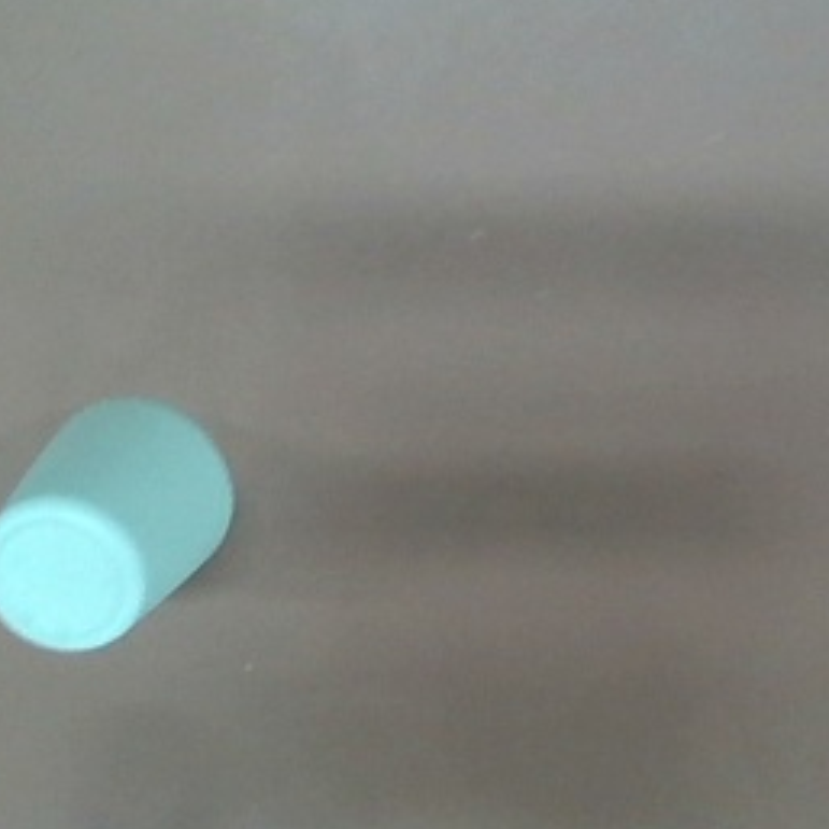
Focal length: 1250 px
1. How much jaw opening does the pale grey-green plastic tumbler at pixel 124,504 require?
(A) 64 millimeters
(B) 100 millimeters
(A)
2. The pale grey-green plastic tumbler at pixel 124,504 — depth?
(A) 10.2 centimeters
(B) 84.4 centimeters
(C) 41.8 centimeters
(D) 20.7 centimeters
(C)
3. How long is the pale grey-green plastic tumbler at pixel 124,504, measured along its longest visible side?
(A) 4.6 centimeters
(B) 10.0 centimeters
(B)
